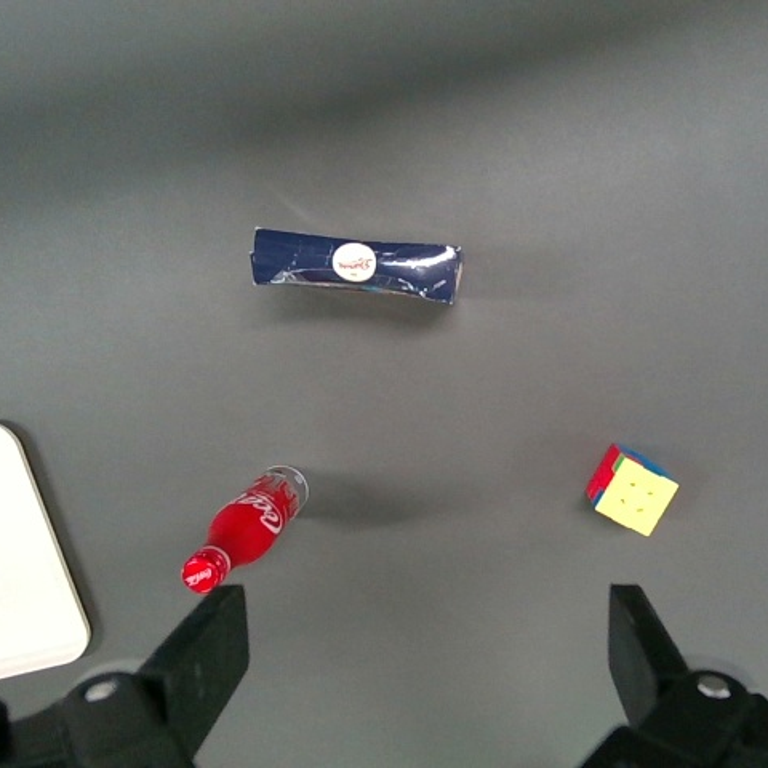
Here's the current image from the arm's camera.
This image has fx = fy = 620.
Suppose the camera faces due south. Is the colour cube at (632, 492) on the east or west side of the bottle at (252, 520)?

west

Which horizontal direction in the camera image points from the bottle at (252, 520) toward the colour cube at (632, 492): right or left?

right

